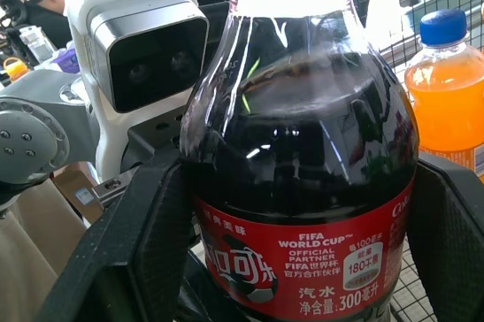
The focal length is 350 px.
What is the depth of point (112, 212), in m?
0.07
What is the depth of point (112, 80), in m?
0.12
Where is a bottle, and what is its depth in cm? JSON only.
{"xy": [265, 145], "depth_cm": 7.0}
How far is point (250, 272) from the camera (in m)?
0.08
